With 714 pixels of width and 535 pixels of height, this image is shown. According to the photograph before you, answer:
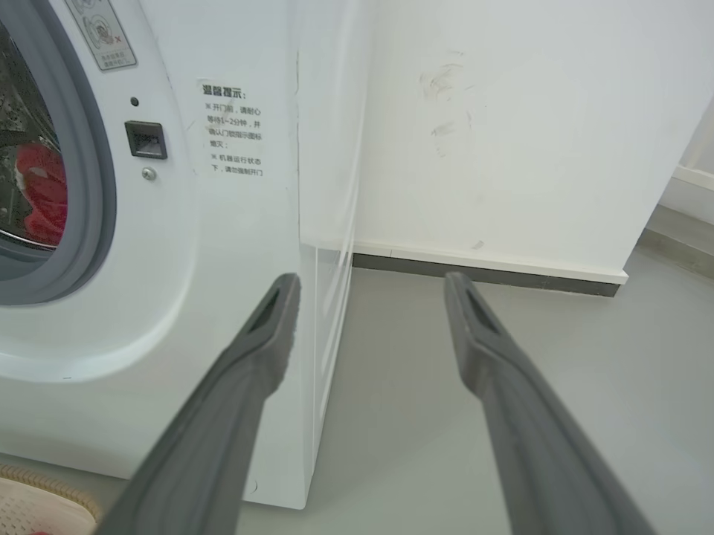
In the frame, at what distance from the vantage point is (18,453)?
18.83 inches

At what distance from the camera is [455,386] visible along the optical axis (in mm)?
681

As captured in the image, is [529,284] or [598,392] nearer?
[598,392]

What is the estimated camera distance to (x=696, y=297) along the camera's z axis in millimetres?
945

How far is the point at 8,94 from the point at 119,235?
55.0 centimetres

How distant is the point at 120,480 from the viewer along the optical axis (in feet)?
1.588

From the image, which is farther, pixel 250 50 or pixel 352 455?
pixel 352 455

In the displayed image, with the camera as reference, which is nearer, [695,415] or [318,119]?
[318,119]

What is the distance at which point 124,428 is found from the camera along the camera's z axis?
0.397 meters

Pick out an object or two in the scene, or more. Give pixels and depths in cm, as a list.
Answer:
- white wall (524, 111): 71.7 cm
- printed label (231, 130): 19.8 cm

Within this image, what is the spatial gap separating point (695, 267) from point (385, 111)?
106.9 cm

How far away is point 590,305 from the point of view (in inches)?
35.50

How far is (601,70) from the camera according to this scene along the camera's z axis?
2.153ft

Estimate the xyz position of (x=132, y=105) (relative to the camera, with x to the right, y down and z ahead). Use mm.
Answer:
(-134, -97, 217)

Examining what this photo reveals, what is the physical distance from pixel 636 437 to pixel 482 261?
0.463 metres

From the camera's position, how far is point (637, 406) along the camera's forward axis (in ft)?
2.161

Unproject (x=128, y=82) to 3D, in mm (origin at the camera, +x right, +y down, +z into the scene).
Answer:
(-132, -107, 210)

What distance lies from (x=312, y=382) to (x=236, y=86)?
281 mm
